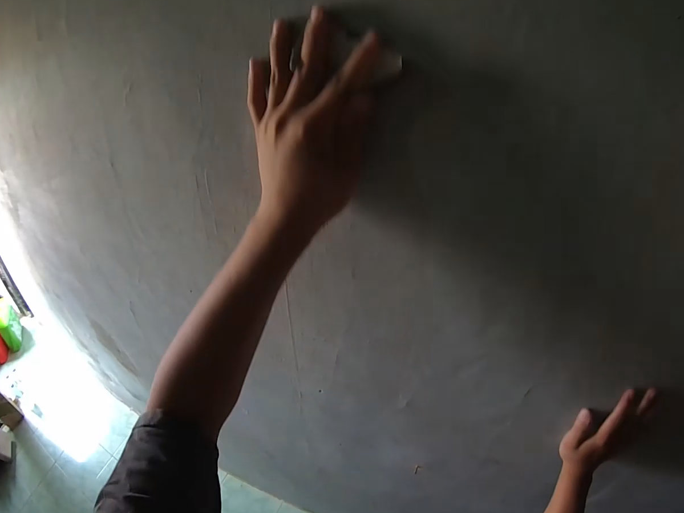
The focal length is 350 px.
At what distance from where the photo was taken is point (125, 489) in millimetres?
194

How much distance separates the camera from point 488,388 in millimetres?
376

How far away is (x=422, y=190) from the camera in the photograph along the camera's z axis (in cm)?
27.4

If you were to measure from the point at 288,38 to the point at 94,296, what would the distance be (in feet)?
2.930

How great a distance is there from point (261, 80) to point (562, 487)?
60.8 cm

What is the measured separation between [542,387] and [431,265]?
0.701 ft

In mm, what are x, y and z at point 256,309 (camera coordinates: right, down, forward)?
(-75, 46, 300)

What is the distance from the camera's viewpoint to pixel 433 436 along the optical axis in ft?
1.596

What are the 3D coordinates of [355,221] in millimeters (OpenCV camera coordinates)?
(13, -32, 325)

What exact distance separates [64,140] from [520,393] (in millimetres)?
817

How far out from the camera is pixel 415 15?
0.198 m

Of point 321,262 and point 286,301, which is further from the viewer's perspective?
point 286,301

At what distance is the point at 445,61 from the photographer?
20.7 centimetres

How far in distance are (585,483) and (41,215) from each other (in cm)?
131.1

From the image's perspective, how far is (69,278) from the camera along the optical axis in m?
0.834

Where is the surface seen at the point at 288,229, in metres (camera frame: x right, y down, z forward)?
(-0.042, -0.021, 0.273)

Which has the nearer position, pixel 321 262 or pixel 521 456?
pixel 321 262

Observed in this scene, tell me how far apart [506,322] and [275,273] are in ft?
0.738

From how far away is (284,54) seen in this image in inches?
9.36

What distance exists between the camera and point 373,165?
0.275m
